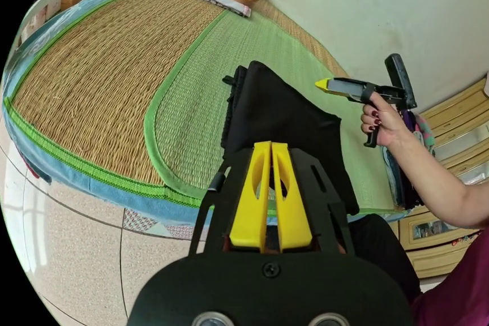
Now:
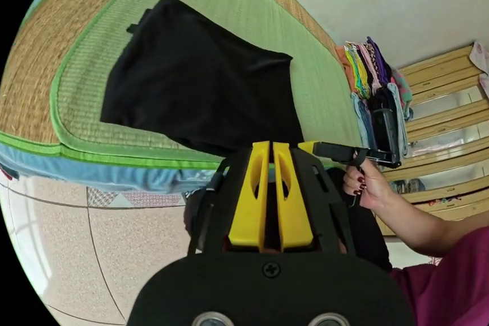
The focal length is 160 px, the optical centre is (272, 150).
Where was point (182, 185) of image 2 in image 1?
hidden
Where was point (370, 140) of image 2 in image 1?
[398, 185]
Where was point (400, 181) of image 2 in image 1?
[424, 224]
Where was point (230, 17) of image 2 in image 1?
[293, 79]
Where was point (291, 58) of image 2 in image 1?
[340, 119]
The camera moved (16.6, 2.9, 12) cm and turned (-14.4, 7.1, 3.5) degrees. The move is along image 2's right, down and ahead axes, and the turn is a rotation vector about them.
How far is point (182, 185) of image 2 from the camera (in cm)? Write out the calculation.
In image 1: hidden, so can't triangulate
Estimated depth ≈ 39.0 cm
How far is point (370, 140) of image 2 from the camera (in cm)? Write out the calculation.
In image 1: (398, 185)
Lens distortion: too large to triangulate
Estimated depth ≈ 131.6 cm
